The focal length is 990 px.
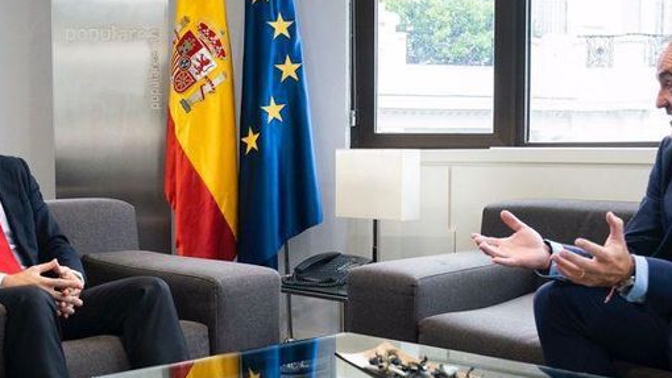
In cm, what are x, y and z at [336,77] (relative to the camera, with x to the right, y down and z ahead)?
(0, -46, 413)

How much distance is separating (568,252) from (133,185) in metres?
2.58

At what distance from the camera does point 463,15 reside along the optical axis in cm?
396

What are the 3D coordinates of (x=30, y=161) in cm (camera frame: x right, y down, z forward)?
(-139, -13, 453)

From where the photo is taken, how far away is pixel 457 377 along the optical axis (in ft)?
5.72

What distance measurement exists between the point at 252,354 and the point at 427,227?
1.82 m

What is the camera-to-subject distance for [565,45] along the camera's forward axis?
370cm

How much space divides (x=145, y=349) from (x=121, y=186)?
195 cm

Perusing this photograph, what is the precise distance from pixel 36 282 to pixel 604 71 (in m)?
2.19

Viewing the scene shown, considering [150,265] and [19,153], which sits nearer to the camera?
[150,265]

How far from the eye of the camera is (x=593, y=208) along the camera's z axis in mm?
3041

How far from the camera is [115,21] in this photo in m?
4.28

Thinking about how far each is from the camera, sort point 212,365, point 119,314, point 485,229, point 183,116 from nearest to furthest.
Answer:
1. point 212,365
2. point 119,314
3. point 485,229
4. point 183,116

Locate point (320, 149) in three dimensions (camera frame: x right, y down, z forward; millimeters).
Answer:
(-64, -166, 4196)

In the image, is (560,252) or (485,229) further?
(485,229)

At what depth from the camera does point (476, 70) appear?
12.9 feet

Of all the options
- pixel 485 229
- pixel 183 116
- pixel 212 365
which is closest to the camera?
pixel 212 365

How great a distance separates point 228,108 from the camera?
13.5 feet

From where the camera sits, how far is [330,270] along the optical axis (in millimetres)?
3641

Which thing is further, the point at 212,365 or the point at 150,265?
the point at 150,265

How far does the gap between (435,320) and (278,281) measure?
49cm

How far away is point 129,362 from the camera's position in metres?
2.51

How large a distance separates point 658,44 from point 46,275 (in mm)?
2213
